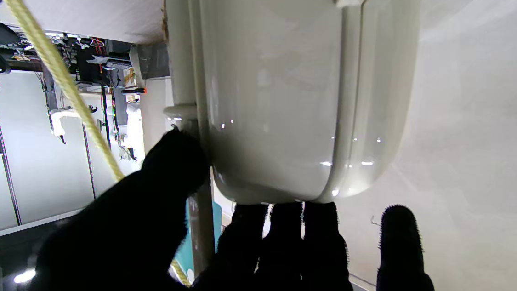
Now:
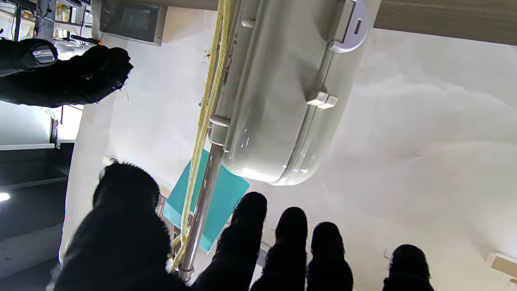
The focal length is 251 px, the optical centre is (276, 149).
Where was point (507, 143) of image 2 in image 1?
out of view
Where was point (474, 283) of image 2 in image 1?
out of view
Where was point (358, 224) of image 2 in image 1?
[483, 233]
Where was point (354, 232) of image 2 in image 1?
[479, 247]
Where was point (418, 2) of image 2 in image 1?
out of view
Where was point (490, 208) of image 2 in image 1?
out of view
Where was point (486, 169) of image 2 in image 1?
out of view
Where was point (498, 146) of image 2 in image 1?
out of view
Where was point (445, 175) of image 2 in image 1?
out of view
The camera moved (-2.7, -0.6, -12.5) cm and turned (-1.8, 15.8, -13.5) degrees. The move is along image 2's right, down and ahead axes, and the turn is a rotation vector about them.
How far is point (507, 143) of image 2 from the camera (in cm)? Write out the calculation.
Match in image 1: out of view, so can't triangulate
Depth by eye ≈ 41.1 cm
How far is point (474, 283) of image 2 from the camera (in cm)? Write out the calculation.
Match in image 1: out of view, so can't triangulate
Depth by eye ≈ 41.3 cm
